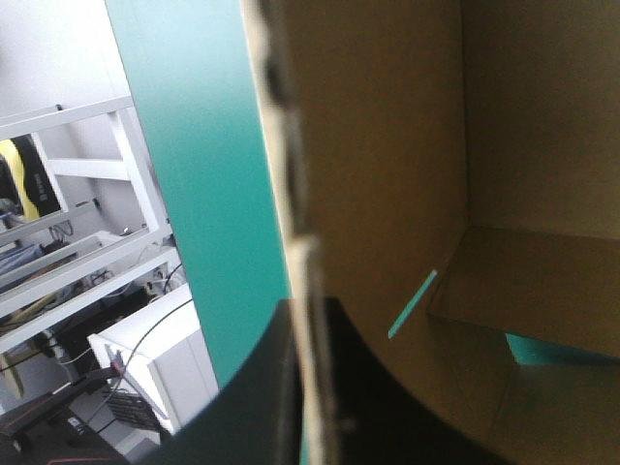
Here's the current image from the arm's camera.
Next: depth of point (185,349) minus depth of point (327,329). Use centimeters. 146.3
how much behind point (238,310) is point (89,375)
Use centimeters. 107.5
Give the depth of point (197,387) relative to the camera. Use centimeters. 159.3
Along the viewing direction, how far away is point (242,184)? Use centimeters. 46.2
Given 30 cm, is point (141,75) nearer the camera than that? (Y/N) N
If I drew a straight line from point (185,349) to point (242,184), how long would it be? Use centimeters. 124.6
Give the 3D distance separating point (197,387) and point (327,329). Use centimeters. 164.1
